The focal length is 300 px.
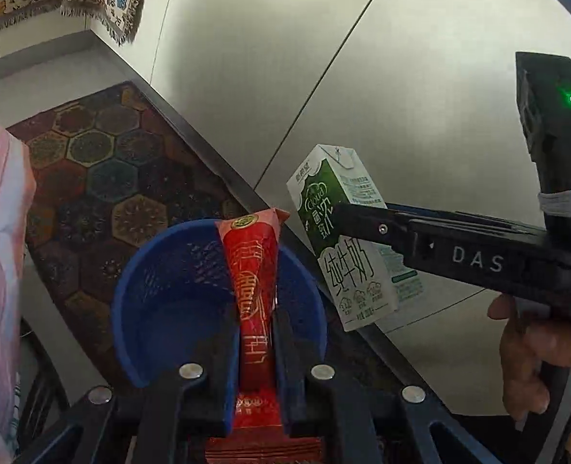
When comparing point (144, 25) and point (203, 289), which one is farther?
point (144, 25)

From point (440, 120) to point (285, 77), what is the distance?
0.25m

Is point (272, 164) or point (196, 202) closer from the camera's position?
point (272, 164)

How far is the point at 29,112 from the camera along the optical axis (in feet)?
1.79

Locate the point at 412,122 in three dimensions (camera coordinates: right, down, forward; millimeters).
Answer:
(175, -147, 357)

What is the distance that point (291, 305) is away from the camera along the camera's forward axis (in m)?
0.42

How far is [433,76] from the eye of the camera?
305 mm

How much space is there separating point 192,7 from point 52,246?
0.56 m

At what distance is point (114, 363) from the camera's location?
1.380ft

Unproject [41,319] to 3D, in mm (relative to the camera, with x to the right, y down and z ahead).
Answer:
(-439, 161, 384)

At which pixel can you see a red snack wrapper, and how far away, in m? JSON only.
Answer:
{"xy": [256, 288], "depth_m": 0.111}

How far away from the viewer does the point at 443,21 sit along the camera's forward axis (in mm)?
253

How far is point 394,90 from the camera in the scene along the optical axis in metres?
0.35

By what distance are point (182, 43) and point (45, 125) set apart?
0.44m

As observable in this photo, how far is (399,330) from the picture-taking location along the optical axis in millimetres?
559

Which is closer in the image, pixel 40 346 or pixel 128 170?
pixel 40 346

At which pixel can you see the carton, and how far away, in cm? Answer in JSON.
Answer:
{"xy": [337, 239], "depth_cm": 17.7}

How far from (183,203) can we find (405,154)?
1.588 feet

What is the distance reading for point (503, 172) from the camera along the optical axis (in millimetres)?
306
